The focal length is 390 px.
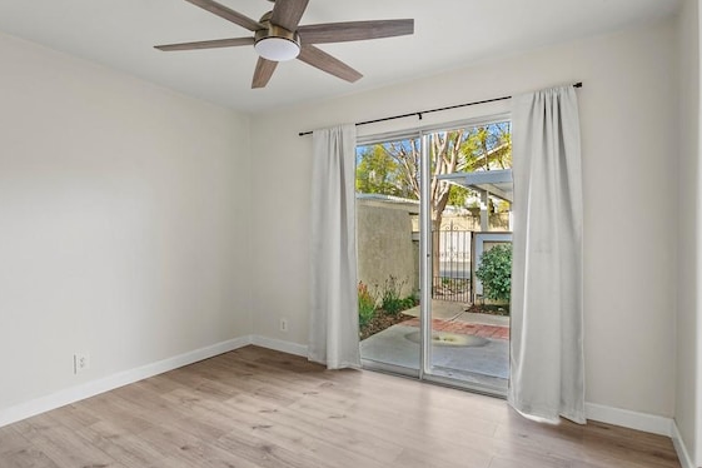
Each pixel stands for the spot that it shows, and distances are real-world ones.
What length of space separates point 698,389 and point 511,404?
1158 mm

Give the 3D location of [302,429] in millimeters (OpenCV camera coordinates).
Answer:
(-318, 1267, 2459)

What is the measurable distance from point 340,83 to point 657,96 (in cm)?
222

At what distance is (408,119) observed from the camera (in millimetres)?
3386

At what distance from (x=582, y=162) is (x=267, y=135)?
2971 mm

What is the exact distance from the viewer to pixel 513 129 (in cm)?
288

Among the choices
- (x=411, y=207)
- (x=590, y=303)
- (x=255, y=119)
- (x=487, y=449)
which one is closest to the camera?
(x=487, y=449)

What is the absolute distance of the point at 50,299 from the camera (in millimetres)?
2674

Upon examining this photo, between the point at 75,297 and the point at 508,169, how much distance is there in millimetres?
3433

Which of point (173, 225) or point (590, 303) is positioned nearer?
point (590, 303)

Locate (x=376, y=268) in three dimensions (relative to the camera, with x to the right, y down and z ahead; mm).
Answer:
(236, 335, 3759)

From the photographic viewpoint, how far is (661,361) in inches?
97.3

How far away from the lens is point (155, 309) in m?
3.38

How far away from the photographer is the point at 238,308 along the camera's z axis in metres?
4.19

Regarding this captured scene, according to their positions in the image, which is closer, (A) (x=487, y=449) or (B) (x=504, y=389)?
(A) (x=487, y=449)

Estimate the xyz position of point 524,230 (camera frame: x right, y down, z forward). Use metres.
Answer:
(1.23, -0.02, 2.81)

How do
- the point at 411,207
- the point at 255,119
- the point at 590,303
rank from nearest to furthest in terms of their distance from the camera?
the point at 590,303
the point at 411,207
the point at 255,119

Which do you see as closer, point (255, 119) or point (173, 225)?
point (173, 225)

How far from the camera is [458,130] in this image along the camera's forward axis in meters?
3.24

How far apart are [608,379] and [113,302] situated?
3684 millimetres

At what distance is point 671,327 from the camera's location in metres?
2.44

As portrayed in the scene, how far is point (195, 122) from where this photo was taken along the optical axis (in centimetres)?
377

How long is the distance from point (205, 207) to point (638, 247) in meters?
3.56
